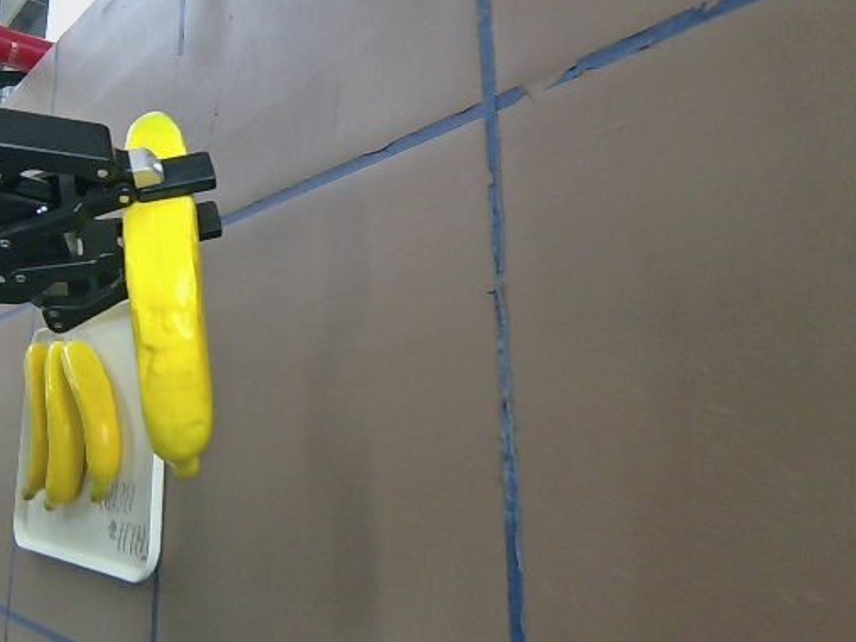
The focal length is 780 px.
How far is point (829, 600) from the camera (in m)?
0.294
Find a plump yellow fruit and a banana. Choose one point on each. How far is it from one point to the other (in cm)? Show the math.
Plump yellow fruit: at (88, 380), depth ≈ 83.3 cm
Banana: at (36, 352), depth ≈ 96.6 cm
Offset in the image plane ≈ 10.5 cm
Depth offset = 96.6 - 83.3 = 13.3 cm
Total distance = √(offset in the image plane² + depth offset²) = √(10.5² + 13.3²) = 16.9 cm
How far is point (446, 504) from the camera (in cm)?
44.8
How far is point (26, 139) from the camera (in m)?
0.356
